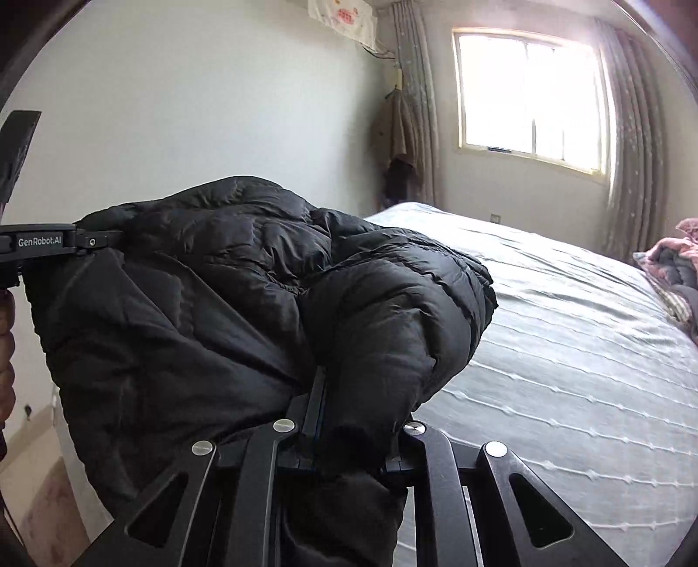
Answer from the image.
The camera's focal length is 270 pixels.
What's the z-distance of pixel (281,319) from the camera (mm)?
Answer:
Depth: 142 mm.
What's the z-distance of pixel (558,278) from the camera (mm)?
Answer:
Depth: 607 mm.
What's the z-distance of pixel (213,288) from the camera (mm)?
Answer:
Depth: 142 mm.
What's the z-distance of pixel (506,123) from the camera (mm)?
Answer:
Depth: 1604 mm.
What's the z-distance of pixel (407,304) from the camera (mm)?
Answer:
Depth: 108 mm.
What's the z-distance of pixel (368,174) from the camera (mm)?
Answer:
Depth: 1988 mm.
